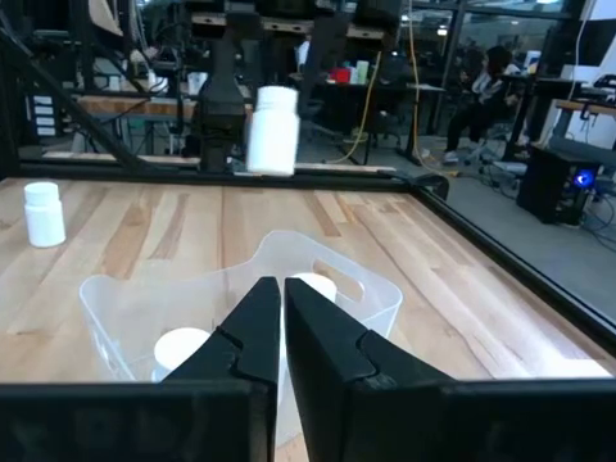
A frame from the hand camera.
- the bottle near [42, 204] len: 0.077 m
